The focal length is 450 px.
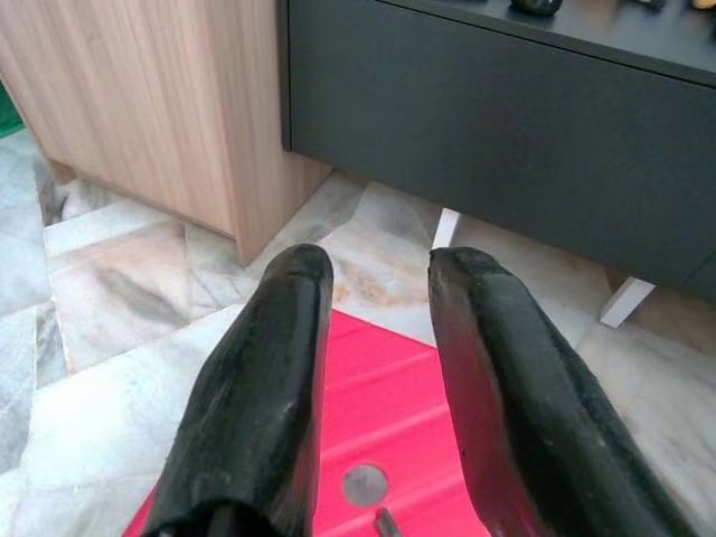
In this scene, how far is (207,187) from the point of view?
888mm

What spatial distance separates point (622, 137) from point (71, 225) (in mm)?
1143

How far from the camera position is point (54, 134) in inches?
39.85

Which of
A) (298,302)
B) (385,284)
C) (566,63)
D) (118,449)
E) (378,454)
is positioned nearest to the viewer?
(298,302)

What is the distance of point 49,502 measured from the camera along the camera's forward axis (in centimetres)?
68.9

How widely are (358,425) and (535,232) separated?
604mm

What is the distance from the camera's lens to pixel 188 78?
72.2 cm

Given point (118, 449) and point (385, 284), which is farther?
point (385, 284)

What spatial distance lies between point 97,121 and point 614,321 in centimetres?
115.3

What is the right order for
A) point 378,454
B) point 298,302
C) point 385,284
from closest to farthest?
point 298,302 → point 378,454 → point 385,284

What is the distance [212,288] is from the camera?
3.172ft

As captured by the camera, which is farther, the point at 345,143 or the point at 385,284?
the point at 385,284

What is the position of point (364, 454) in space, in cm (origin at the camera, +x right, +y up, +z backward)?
(0.3, -13.9, -32.9)

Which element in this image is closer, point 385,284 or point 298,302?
point 298,302

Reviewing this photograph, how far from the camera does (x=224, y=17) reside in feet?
2.178

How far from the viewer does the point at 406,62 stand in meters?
0.724

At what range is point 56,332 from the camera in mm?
875

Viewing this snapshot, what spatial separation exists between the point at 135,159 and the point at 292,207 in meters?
0.355

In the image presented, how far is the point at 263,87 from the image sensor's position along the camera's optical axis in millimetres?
813

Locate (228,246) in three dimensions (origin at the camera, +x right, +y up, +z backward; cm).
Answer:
(-30.4, 4.3, -105.0)

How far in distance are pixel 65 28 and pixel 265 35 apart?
34.7 cm

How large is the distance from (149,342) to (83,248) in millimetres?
319

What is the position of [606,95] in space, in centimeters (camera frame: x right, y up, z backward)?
(34.8, 23.9, -63.2)
